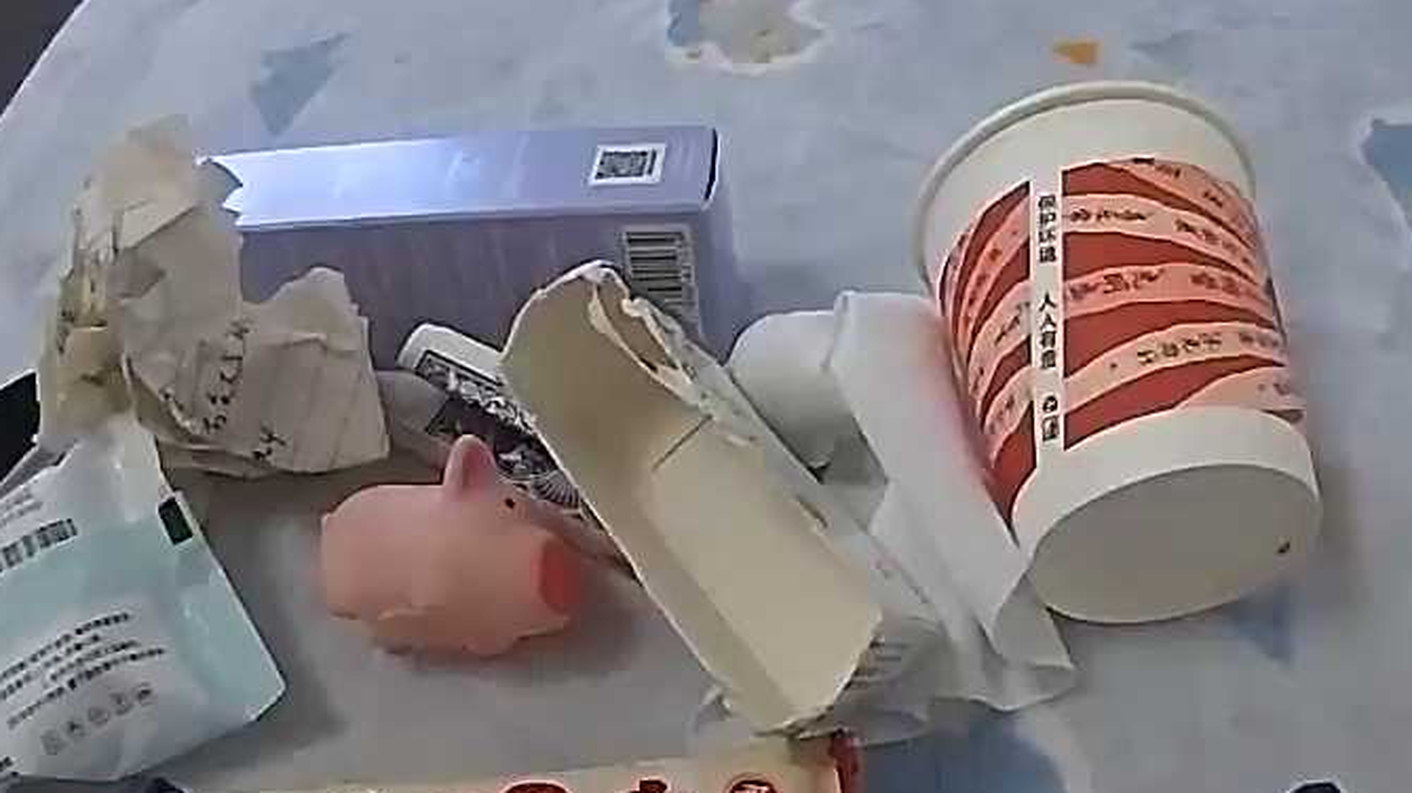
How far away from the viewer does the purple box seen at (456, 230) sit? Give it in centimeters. Estimated at 27cm.
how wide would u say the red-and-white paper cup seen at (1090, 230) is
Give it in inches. roughly 2in
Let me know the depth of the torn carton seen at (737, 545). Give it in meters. Approximately 0.20m.
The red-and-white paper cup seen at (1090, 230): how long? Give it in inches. It's 4in long.
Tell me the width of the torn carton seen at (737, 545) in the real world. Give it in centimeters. About 3cm, judging by the image.
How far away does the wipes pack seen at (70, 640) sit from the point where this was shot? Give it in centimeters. It's about 21cm away.
